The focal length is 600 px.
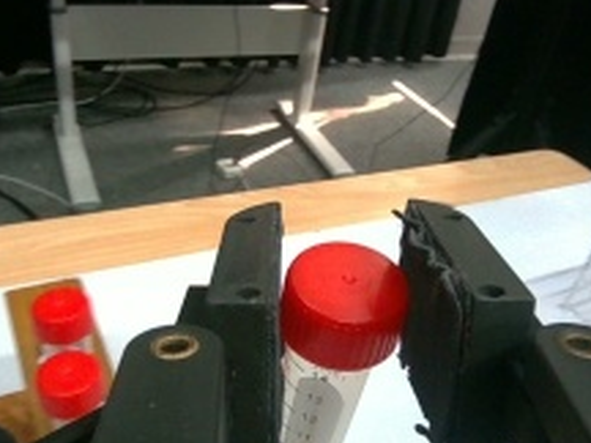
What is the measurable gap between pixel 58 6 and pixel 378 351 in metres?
1.614

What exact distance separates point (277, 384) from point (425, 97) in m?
2.385

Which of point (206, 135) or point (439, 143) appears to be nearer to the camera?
point (206, 135)

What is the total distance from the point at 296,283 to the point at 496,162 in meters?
0.648

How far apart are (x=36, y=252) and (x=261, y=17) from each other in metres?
1.456

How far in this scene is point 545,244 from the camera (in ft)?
1.733

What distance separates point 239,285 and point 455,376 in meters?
0.030

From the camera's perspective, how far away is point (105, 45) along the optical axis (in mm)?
1641

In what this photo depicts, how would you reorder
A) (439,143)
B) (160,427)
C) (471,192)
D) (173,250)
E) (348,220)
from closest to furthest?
(160,427)
(173,250)
(348,220)
(471,192)
(439,143)

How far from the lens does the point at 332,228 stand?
1.646 feet

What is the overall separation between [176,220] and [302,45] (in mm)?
1432

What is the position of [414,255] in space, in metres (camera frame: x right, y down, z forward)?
(0.018, 0.005, 0.090)

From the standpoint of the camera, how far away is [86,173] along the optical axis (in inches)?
61.31

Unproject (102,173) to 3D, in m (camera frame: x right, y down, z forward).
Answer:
(-0.524, -0.129, 1.606)

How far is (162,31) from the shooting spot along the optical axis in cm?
167.3

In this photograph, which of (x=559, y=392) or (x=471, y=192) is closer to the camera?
(x=559, y=392)

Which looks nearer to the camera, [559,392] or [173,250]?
[559,392]

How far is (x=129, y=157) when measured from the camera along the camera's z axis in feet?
5.555

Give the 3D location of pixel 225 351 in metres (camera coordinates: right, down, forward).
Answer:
(-0.008, 0.016, 0.072)

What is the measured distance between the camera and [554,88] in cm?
152.2

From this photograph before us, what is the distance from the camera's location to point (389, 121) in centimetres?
211.9

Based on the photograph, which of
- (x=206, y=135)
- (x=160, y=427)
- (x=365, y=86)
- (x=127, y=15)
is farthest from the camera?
(x=365, y=86)

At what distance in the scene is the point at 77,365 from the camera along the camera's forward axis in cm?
18.9
